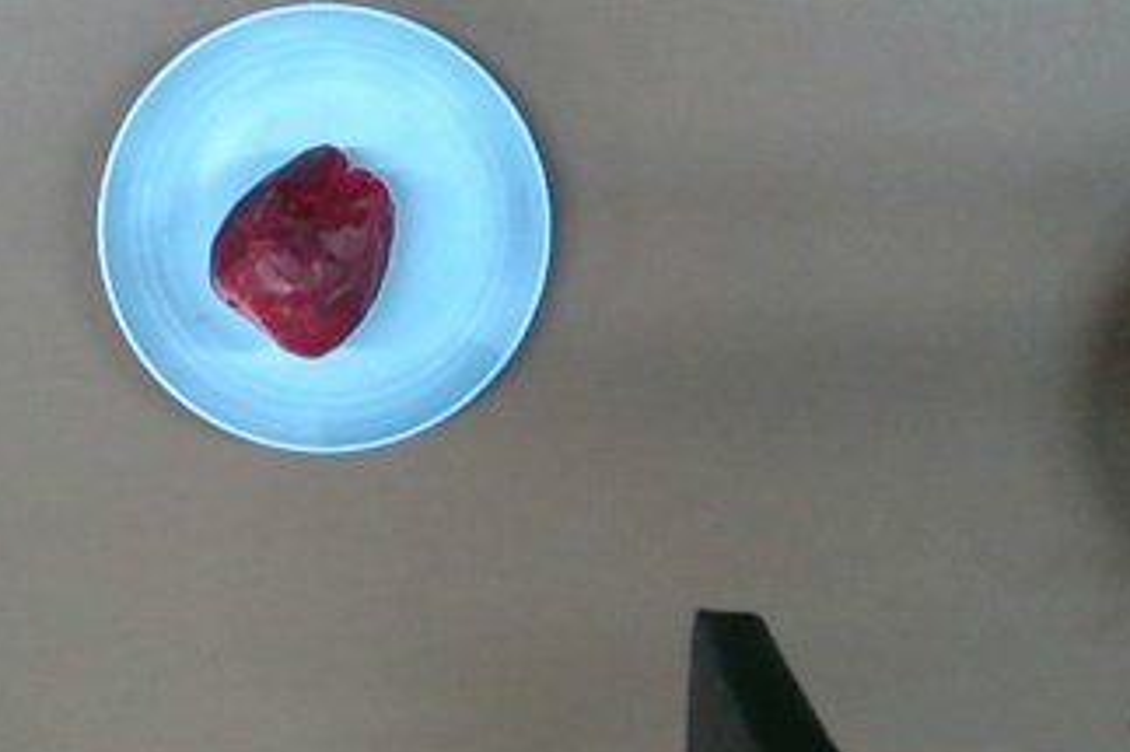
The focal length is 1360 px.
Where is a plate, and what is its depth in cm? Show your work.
Pixel: (306, 75)
Endpoints: (165, 69), (484, 388)
Size in pixels = √((484 − 165)² + (388 − 69)²) = 451 px
Physical size ≈ 20.0 cm
Depth = focal length × physical size / size in pixels = 1360 × 20.0 / 451 = 60.3 cm
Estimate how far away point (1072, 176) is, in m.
0.619
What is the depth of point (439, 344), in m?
0.615
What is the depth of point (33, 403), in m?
0.628
